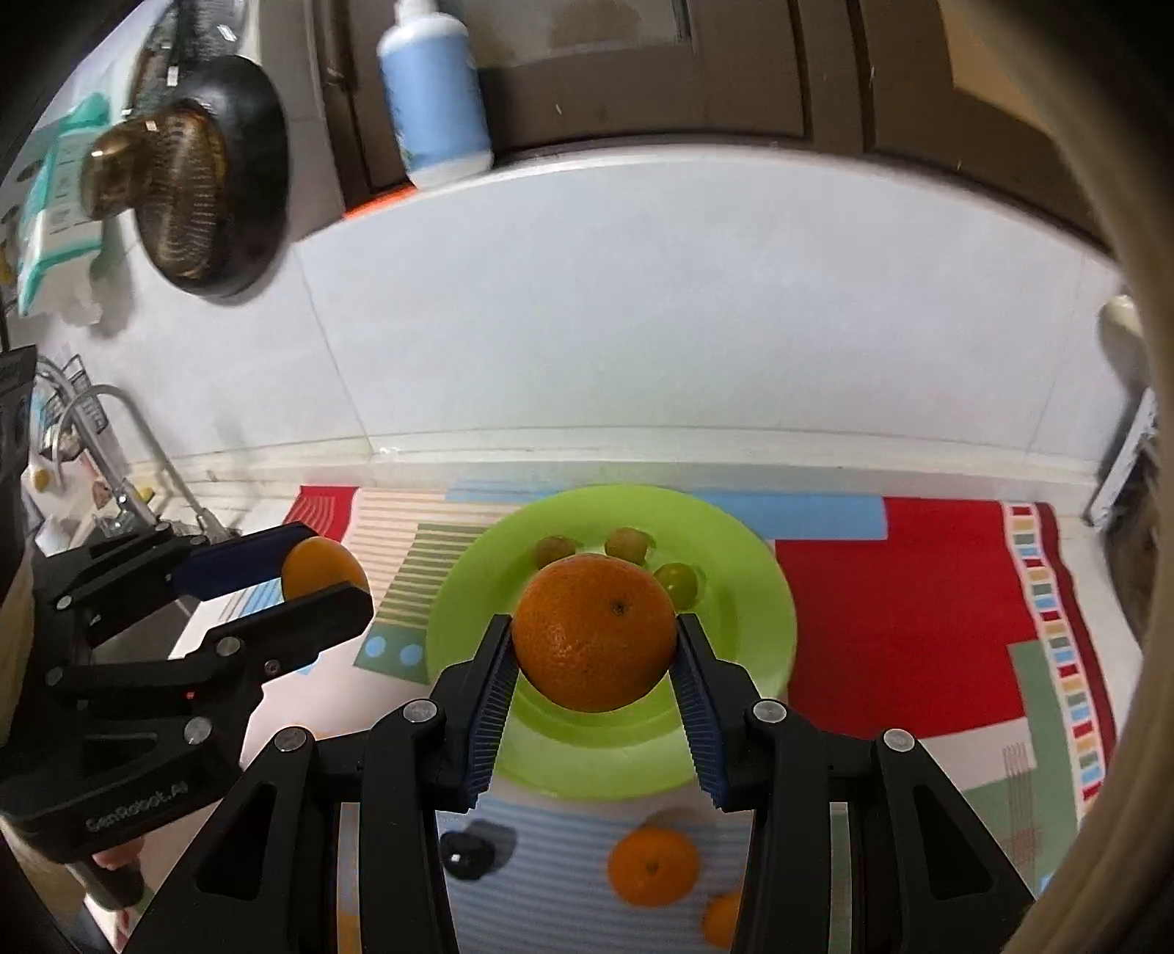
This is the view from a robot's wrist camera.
Question: How wide is the larger orange located at x=593, y=621 where the fingers would close on it in cm?
Answer: About 4.0 centimeters.

Question: Would you say the larger orange located at x=593, y=621 or the smaller orange located at x=654, y=866 is farther from the camera?
Answer: The smaller orange.

Question: Say how far the larger orange located at x=593, y=621 is from the green plate located at x=633, y=750. In cm, please.
Answer: About 13.8 centimeters.

